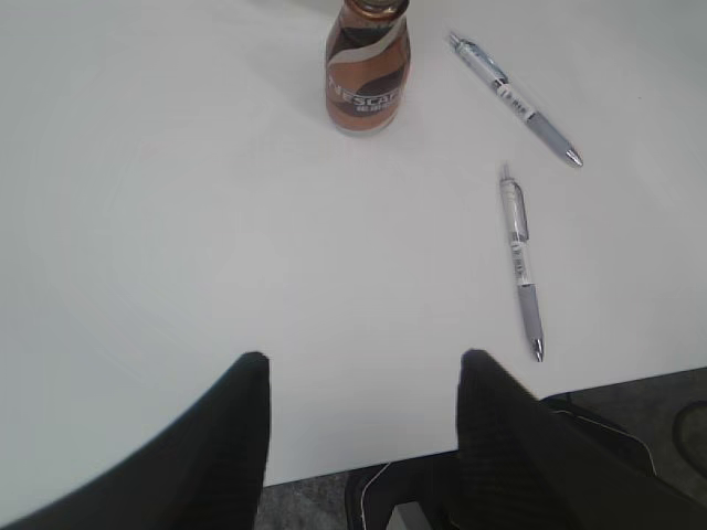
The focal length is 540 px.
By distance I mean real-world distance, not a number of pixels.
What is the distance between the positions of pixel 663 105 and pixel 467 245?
0.670 ft

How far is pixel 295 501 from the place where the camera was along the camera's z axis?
111.6cm

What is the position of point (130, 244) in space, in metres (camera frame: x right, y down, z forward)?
(-0.162, -0.002, 0.397)

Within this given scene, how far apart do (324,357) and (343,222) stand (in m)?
0.10

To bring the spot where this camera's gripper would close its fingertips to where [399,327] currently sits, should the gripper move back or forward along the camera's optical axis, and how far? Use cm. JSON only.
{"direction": "forward", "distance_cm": 27.5}

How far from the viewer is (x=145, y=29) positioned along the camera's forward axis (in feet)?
1.43

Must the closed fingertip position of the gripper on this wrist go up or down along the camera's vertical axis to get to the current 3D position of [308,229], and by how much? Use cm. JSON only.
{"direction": "up", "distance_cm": 4.5}

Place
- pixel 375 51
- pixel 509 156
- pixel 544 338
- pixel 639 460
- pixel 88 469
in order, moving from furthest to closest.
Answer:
pixel 639 460
pixel 509 156
pixel 544 338
pixel 88 469
pixel 375 51

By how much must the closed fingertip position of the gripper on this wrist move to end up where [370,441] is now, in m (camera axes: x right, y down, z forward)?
(0.009, 0.102, 0.257)

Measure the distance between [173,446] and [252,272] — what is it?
320mm

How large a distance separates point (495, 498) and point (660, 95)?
17.81 inches

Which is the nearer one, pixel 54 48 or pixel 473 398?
pixel 473 398

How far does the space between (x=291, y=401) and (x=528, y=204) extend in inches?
9.11

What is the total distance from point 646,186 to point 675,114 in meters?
0.07

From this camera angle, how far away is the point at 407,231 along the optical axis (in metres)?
0.41

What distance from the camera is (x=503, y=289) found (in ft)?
1.33

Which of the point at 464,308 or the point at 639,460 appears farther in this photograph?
the point at 639,460

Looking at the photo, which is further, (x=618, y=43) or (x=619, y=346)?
(x=618, y=43)

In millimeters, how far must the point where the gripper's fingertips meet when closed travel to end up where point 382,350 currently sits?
274

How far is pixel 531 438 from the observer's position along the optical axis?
0.08m

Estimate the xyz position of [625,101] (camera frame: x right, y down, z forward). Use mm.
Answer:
(221, -119, 446)

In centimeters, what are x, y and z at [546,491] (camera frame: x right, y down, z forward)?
(2.4, 3.1, 7.0)

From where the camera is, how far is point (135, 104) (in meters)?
0.42

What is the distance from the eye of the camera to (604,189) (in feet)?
1.41

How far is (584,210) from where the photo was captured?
0.42 m

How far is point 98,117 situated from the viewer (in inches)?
16.42

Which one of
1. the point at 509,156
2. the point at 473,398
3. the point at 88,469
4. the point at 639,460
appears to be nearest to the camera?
the point at 473,398
